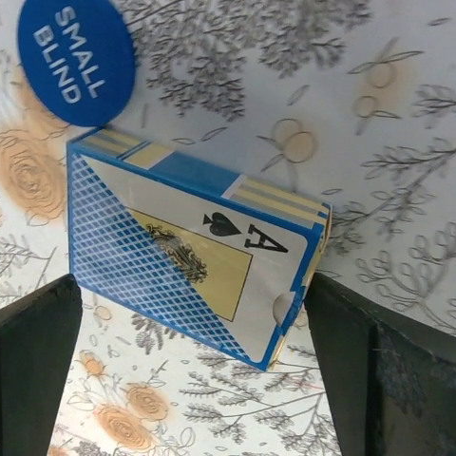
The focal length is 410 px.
Relative to the end effector, the blue SMALL BLIND disc falls on the left.
Relative to the camera, the blue deck sits at a depth of 5.3 inches.
The approach depth from the fingertips to the blue SMALL BLIND disc is about 2.2 inches.
